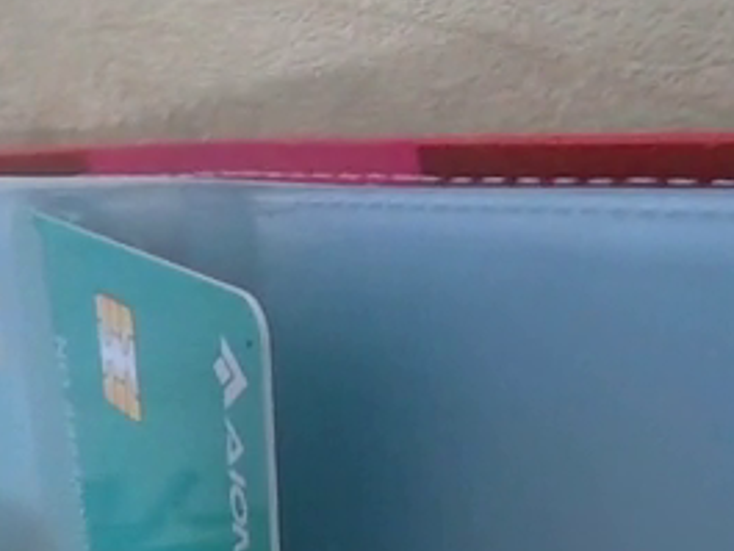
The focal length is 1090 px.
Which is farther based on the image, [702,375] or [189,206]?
[189,206]

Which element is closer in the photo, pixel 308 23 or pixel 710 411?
pixel 710 411

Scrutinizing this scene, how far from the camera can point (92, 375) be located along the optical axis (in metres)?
0.108

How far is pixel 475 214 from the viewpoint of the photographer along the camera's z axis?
0.308 ft

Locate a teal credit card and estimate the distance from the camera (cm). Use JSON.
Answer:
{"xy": [162, 491], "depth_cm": 9.9}

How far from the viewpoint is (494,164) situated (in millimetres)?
96

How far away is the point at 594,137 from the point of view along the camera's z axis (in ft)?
0.301

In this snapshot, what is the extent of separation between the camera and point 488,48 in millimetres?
95

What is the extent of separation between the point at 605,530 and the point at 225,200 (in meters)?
0.048

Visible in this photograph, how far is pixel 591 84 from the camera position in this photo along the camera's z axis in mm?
91

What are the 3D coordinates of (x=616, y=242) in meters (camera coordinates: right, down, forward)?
(0.019, -0.002, 0.087)

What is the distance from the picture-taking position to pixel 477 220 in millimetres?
94

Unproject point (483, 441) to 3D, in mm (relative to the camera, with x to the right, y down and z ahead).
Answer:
(10, 15, 96)

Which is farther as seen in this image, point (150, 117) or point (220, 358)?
point (150, 117)

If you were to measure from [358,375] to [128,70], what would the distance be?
0.139 feet

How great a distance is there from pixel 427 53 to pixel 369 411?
0.033 meters

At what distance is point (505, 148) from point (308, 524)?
43mm

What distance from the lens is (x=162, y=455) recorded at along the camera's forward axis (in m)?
0.098
